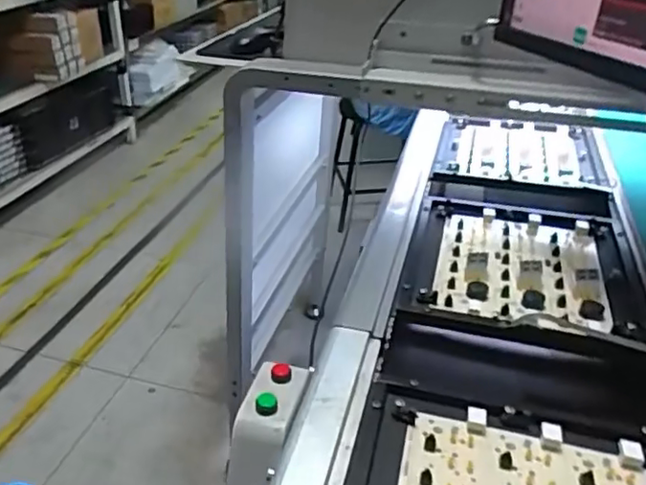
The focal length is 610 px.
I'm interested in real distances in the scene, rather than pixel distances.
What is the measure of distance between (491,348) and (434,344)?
0.07 metres

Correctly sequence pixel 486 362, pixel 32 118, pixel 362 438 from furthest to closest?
pixel 32 118
pixel 486 362
pixel 362 438

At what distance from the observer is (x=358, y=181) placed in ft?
8.12

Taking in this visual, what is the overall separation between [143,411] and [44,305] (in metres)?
0.64

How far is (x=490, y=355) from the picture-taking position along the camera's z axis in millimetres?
763

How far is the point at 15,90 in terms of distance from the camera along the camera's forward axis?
2.27 meters

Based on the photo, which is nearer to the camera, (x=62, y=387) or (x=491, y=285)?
(x=491, y=285)

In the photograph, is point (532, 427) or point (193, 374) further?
point (193, 374)

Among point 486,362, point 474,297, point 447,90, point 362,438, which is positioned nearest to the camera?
point 362,438

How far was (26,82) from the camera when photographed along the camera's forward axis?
7.613 feet

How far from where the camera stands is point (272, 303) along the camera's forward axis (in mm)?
1300

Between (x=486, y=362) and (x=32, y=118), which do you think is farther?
(x=32, y=118)

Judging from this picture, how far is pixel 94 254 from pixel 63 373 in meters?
0.63

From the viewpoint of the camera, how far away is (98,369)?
1581 millimetres

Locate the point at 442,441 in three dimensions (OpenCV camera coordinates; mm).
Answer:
(89, 151, 471)

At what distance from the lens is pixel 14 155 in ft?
7.62

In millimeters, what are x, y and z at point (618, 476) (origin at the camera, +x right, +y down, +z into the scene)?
(206, 166, 455)

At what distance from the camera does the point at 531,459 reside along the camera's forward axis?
1.515ft

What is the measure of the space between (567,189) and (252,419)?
2.049ft

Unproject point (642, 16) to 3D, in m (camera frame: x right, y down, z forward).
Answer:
(0.255, -0.181, 0.535)

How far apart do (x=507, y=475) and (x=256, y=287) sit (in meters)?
0.81

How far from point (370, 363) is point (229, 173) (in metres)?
0.59

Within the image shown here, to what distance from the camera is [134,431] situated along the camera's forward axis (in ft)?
4.72
